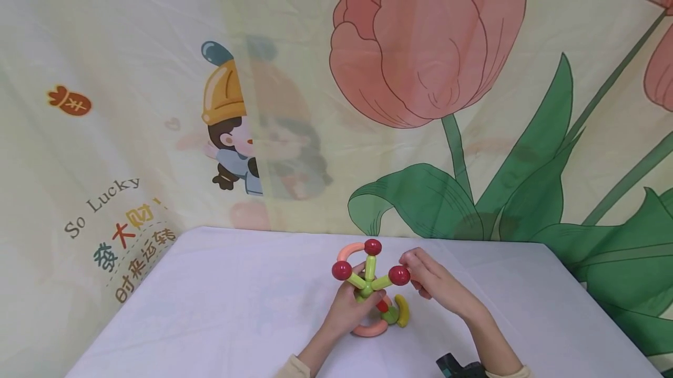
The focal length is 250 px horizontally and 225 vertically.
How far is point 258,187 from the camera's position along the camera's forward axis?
1.969 ft

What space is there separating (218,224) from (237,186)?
17.8cm

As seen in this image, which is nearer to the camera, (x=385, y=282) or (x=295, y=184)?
(x=385, y=282)

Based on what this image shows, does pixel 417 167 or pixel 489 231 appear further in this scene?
pixel 489 231

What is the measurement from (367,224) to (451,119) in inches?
13.55

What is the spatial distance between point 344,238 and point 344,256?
0.851 ft

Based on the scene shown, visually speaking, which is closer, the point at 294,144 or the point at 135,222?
the point at 294,144

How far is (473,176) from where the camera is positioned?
1.860ft

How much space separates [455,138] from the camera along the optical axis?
1.612 ft

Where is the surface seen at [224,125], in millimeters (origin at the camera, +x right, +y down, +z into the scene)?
(-231, -146, 504)

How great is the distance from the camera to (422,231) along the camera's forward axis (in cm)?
67.2

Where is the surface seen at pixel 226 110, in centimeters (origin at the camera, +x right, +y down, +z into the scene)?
(-21.8, -17.1, 48.4)

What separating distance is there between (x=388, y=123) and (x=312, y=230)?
38.6cm

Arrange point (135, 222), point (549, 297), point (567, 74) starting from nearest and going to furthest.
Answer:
1. point (567, 74)
2. point (549, 297)
3. point (135, 222)

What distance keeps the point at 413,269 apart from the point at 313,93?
1.219 feet

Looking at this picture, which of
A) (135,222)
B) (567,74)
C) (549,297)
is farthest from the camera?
(135,222)

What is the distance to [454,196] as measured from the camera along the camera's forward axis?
60.1 centimetres

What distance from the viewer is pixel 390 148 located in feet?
1.685

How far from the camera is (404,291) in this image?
532 millimetres

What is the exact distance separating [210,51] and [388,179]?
43.0 centimetres

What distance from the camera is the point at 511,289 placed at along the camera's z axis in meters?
0.541

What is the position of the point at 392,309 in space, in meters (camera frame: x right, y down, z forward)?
(0.107, 0.261, 0.482)

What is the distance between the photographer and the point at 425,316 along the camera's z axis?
0.492 metres
